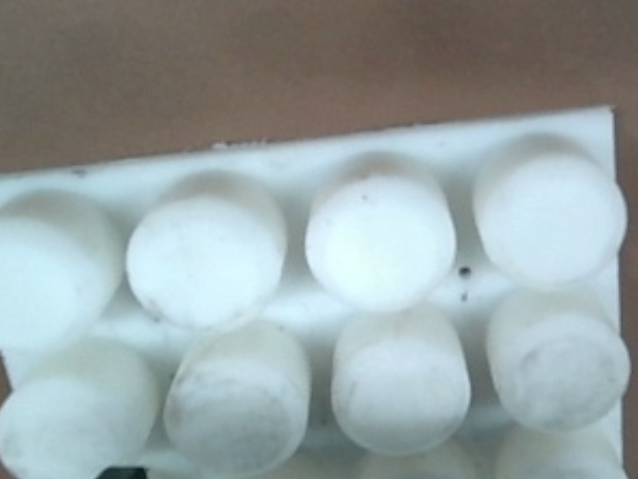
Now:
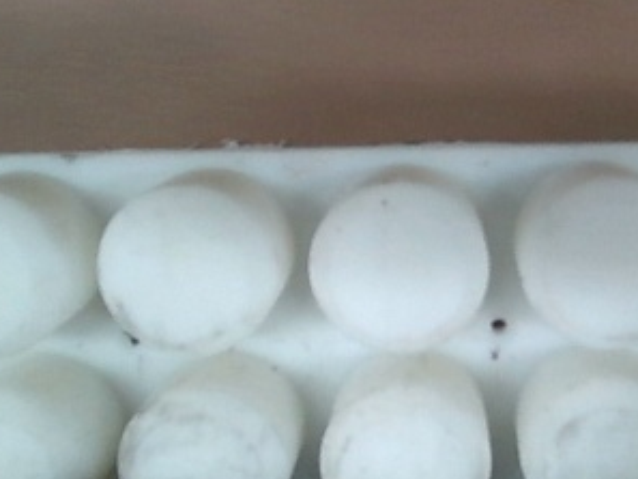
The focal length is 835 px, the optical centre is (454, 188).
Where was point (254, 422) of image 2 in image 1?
moved
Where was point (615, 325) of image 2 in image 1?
moved
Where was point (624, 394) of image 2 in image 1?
moved
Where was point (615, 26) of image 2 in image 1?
out of view
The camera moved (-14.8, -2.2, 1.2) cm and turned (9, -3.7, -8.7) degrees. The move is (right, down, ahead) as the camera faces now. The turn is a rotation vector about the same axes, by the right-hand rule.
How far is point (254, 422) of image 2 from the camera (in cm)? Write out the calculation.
Match in image 1: it moved, so can't triangulate
Estimated depth ≈ 12.7 cm
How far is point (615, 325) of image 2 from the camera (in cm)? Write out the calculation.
Match in image 1: it moved, so can't triangulate
Estimated depth ≈ 12.3 cm
